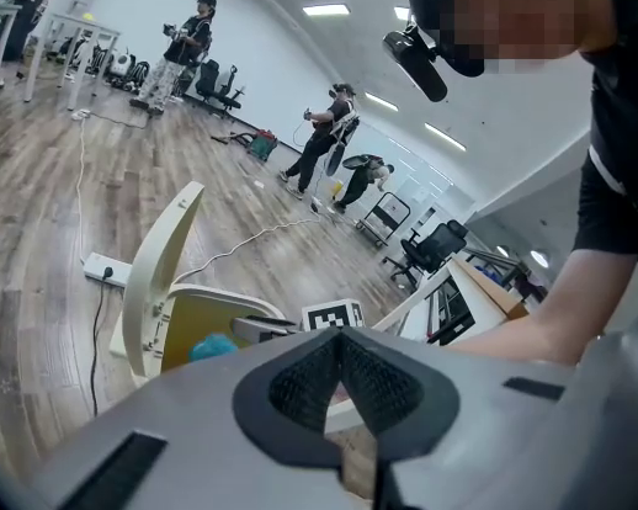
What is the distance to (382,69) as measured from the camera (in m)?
3.505

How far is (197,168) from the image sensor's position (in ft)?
4.594

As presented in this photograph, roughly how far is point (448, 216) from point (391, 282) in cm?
418.8

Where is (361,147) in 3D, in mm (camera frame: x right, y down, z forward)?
(1437, -3722, 5670)

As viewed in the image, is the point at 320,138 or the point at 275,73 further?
the point at 275,73

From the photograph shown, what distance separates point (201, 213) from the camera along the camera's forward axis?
107.2 cm

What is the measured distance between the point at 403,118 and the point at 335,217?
4.888m

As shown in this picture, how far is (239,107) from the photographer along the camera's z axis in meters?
3.555

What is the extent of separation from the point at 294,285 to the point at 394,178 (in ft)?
17.961

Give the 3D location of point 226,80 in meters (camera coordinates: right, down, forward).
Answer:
(-2.294, -3.991, 3.057)

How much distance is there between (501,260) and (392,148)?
5566 mm

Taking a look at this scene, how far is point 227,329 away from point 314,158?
2309 mm

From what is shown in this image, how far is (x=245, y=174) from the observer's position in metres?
1.947

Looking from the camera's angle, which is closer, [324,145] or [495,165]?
[324,145]

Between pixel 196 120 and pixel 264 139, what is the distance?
4.116ft

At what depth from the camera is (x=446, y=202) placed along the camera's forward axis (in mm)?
4683

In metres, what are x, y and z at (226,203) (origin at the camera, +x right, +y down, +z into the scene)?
(-0.712, -0.376, 1.313)

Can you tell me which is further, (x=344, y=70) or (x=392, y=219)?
(x=344, y=70)

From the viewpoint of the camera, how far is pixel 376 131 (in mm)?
5274

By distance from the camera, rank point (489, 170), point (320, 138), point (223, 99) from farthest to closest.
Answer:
point (489, 170) → point (223, 99) → point (320, 138)

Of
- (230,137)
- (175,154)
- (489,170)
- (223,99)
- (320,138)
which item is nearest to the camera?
(175,154)

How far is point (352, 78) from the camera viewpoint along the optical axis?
4.158m

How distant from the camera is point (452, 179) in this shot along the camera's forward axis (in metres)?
4.375
